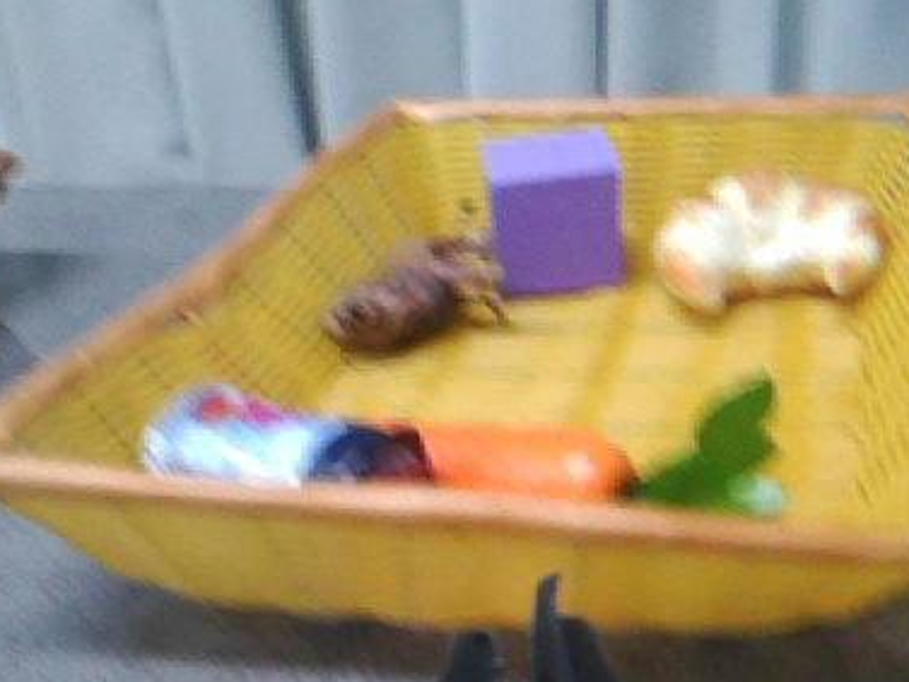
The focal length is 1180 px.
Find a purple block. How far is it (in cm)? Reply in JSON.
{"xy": [550, 179], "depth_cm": 52.2}
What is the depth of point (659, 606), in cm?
31.3
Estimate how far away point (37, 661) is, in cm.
34.9
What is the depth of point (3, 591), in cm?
38.3
